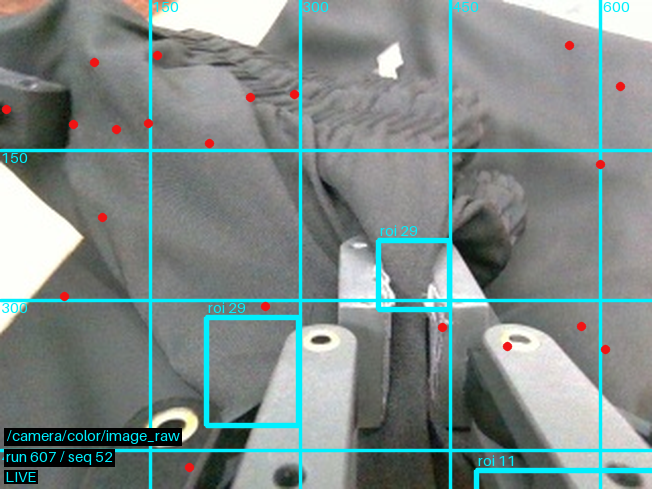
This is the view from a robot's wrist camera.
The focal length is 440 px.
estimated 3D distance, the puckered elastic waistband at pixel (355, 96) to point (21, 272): 21 centimeters
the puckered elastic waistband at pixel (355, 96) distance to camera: 17 centimeters
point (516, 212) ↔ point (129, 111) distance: 14 centimeters
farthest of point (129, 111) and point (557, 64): Point (557, 64)
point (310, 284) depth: 12 centimeters
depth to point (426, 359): 8 centimeters
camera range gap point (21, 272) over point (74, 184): 8 centimeters
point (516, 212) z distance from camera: 15 centimeters
